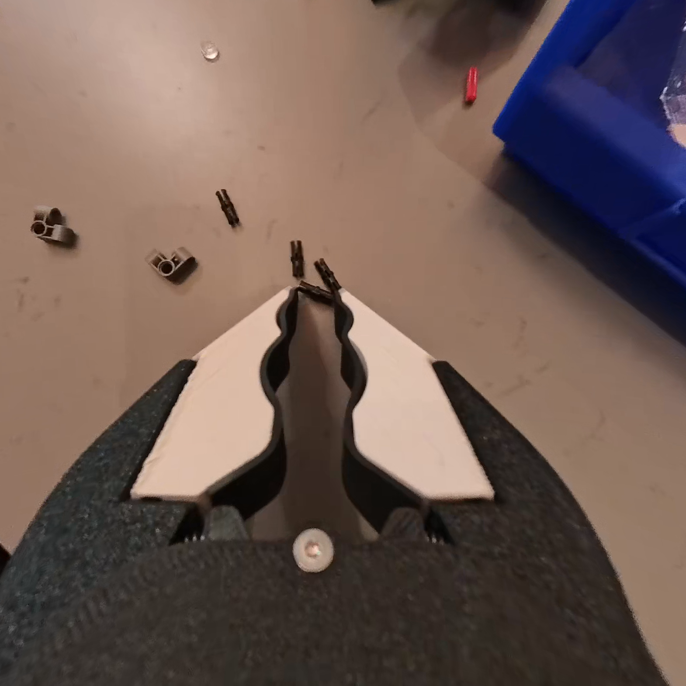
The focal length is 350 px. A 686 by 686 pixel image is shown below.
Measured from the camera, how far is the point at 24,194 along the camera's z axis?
151 millimetres

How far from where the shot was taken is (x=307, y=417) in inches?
6.03

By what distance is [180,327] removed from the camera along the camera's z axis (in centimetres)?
15.2

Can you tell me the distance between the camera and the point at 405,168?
6.43 inches

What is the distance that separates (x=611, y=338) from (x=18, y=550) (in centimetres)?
20.4

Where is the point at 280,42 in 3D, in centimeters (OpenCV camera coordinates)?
(-3.1, -14.8, 16.4)

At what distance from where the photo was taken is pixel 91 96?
6.16 inches

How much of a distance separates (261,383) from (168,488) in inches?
1.21

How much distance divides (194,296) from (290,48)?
13.1cm

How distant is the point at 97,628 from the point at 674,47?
28.1cm

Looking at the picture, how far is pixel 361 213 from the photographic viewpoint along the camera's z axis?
0.528 ft

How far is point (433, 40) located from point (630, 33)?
93 mm

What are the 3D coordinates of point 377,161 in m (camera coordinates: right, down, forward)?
(0.015, -0.086, 0.163)

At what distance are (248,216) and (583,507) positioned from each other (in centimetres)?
19.1

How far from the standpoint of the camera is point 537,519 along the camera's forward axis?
0.064 metres

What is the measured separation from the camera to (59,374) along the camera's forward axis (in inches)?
5.81

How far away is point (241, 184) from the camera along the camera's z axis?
0.158m

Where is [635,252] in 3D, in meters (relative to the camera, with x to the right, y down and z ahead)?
(0.131, -0.042, 0.166)
